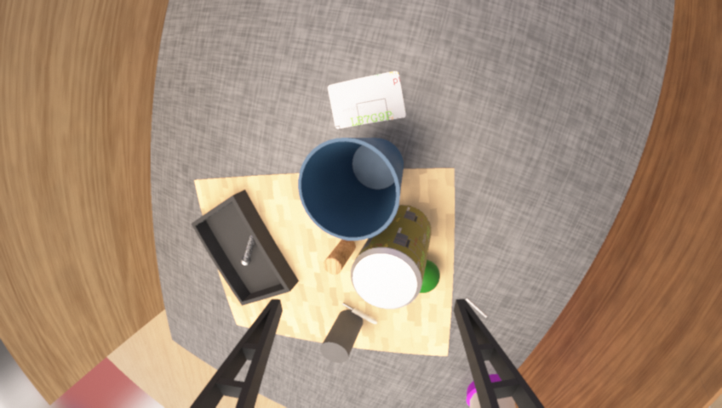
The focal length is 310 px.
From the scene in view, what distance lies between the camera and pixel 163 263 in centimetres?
56.2

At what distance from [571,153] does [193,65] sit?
528mm

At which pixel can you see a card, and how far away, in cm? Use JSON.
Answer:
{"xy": [367, 100], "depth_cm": 34.2}

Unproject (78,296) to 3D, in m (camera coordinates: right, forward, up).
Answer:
(-0.610, 0.447, -0.200)

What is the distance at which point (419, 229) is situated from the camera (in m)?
0.32

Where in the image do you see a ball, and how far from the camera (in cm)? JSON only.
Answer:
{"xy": [430, 277], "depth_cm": 34.7}

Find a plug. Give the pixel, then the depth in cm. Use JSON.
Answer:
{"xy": [361, 314], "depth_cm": 43.2}

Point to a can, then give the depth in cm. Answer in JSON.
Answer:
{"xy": [393, 261], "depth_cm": 25.8}

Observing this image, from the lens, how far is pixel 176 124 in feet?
1.42

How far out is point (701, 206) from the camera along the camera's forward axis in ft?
0.87

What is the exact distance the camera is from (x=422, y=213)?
356 millimetres

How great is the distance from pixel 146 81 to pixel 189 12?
22.4cm

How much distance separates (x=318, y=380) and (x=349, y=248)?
13.14 inches

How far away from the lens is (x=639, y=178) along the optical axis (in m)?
0.45

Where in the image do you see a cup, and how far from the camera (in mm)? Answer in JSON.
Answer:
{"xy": [352, 186], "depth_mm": 352}

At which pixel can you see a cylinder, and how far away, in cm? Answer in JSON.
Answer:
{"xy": [339, 257], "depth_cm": 35.8}

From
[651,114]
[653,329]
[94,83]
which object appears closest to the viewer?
[651,114]

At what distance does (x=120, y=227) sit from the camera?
546 millimetres

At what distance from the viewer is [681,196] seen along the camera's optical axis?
0.32 m

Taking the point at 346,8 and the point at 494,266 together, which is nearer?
the point at 346,8

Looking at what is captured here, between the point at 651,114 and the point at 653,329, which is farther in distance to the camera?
the point at 653,329

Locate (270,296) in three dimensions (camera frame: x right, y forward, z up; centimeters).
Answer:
(-13.8, 44.2, -14.1)

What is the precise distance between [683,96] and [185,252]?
1008 millimetres
